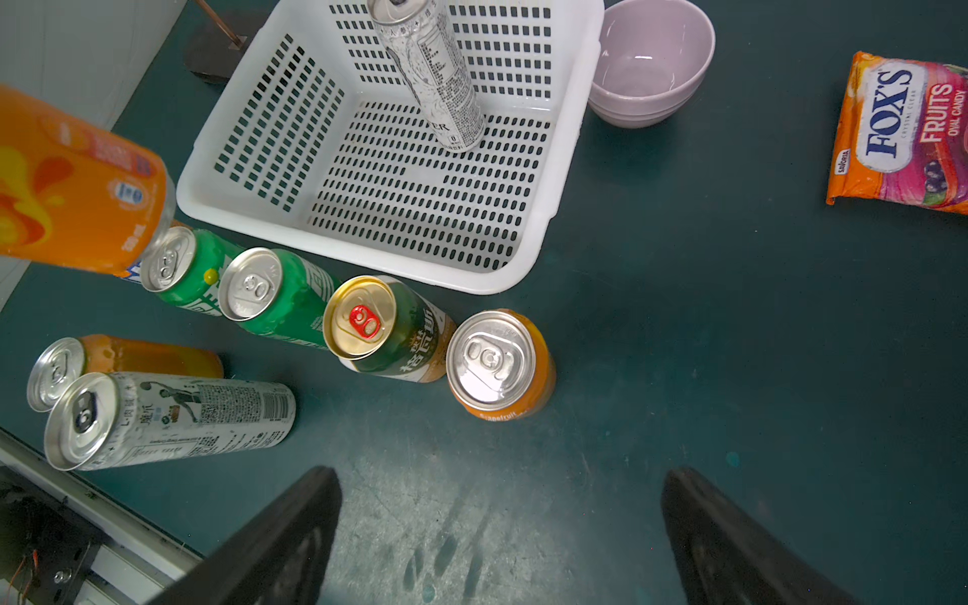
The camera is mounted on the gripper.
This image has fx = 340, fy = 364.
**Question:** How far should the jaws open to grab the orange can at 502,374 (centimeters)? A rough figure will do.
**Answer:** 6 cm wide.

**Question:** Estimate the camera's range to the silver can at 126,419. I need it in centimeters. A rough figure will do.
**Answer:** Maybe 21 cm.

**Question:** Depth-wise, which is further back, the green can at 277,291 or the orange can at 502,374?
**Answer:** the green can

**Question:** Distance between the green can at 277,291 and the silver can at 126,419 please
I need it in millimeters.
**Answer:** Around 111 mm.

